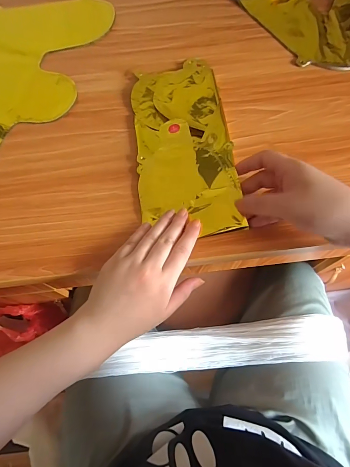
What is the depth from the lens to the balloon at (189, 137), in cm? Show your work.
Edge pixels: (169, 71), (200, 236)
Actual size parallel to the image plane ≈ 21.8 cm
Apparent size = sqrt((200 - 169)^2 + (236 - 71)^2) = 168 px
Focal length ≈ 300 px
Depth = focal length * actual size / apparent size = 300 * 21.8 / 168 = 38.9 cm
